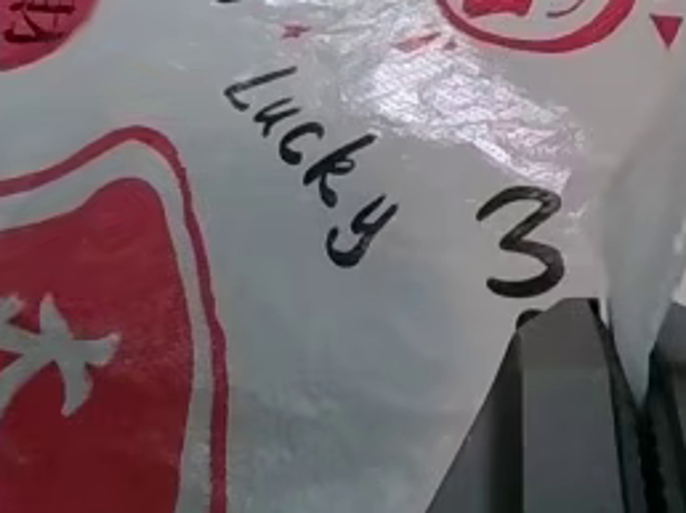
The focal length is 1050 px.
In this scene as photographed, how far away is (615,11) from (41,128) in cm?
8.4

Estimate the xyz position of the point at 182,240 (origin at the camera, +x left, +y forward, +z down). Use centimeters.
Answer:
(2.1, 14.4, -0.2)

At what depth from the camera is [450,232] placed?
0.420 feet

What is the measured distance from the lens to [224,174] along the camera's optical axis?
145 millimetres

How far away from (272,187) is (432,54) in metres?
0.028

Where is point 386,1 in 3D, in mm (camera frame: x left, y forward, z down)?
(-7, 152, -37)

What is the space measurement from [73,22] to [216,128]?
0.036 meters

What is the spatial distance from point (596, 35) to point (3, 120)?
0.291 feet

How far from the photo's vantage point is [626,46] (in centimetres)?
12.8

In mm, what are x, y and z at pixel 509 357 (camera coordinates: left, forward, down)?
(-13, 80, 8)

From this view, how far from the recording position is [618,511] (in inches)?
2.54

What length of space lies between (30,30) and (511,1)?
0.076 metres

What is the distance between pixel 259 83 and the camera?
149mm

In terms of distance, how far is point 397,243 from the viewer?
131mm

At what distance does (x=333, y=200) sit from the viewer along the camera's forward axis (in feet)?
0.450

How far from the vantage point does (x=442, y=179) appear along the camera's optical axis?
13.2 cm

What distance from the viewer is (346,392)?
127 mm

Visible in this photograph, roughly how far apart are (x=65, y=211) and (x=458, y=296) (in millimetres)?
60
